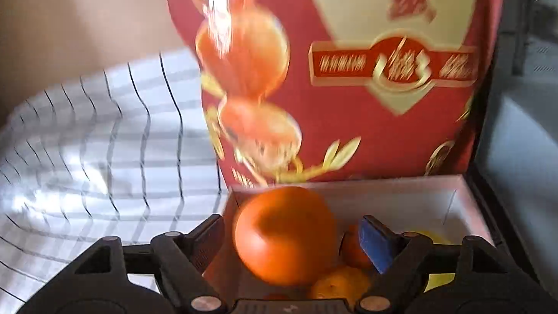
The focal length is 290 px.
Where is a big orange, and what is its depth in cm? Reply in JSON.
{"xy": [286, 235], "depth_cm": 17.0}
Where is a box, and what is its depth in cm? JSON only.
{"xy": [453, 200], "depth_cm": 21.6}
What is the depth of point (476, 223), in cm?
17.6
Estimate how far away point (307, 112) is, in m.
0.206
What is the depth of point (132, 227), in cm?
30.7
